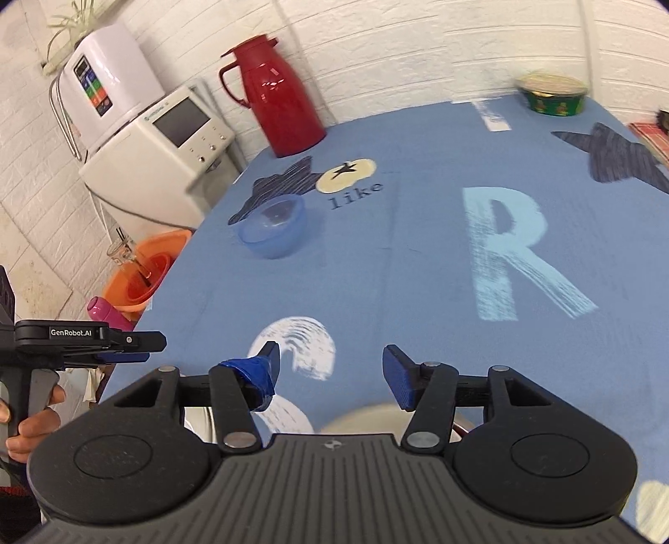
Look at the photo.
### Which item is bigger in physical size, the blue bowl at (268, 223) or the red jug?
the red jug

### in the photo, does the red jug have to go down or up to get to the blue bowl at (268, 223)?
down

